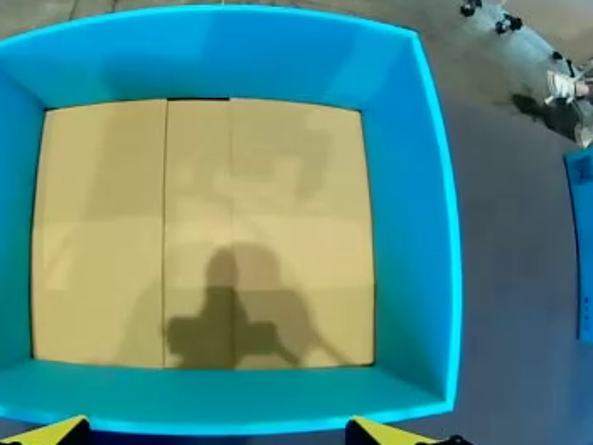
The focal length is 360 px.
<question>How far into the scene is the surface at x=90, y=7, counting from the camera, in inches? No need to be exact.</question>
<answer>Roughly 47 in from the viewpoint.</answer>
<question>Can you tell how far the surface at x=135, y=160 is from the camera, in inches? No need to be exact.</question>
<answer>About 13 in.</answer>
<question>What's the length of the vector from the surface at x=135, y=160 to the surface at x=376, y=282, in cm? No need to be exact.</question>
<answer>Just about 27 cm.</answer>
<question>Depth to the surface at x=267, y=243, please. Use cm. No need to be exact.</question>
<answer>Roughly 34 cm.</answer>
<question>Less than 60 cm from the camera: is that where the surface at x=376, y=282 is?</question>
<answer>Yes.</answer>
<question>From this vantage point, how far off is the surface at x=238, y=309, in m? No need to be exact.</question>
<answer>It's roughly 0.33 m from the lens.</answer>
